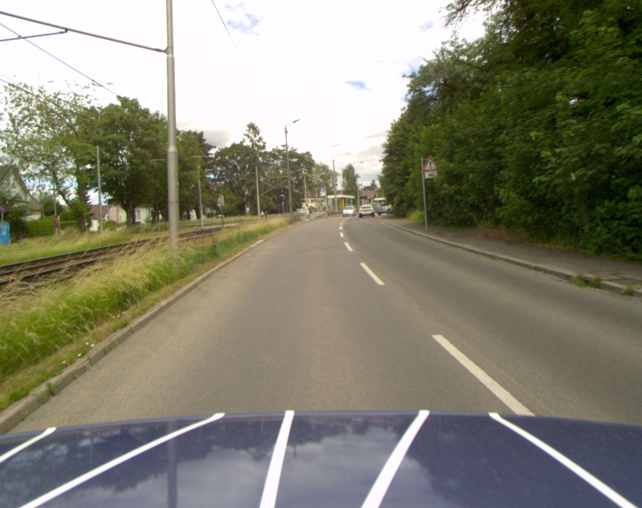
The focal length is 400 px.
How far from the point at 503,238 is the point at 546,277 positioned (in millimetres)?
5636

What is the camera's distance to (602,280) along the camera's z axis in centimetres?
792

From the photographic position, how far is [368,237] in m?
19.6

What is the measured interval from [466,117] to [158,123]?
33.1 metres

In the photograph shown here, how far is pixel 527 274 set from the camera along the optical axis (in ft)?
30.5

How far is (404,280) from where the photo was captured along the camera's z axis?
8806mm

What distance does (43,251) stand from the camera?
20134 millimetres

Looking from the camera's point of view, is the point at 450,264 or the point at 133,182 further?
the point at 133,182

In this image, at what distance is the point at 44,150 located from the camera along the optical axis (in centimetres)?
2604

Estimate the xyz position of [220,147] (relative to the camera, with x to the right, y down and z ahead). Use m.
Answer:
(-20.20, -21.16, 75.76)

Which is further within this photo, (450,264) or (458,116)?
(458,116)

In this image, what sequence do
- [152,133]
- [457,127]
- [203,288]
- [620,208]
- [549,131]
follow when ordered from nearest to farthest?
[203,288] → [620,208] → [549,131] → [457,127] → [152,133]

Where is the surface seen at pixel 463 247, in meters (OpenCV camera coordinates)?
(4.68, -0.26, 13.72)

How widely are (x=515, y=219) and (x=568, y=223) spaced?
4.67 ft

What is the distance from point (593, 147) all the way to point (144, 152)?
34.9 m

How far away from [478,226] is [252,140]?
61661mm

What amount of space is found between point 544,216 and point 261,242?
1079cm

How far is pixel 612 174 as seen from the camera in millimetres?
8736

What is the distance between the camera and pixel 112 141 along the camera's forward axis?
34.3 meters

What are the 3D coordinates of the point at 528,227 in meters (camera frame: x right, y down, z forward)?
(6.10, -0.83, 12.36)

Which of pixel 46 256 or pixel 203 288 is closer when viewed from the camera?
pixel 203 288

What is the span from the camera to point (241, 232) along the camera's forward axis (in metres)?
16.4

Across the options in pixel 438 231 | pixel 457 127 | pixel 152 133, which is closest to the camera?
pixel 457 127
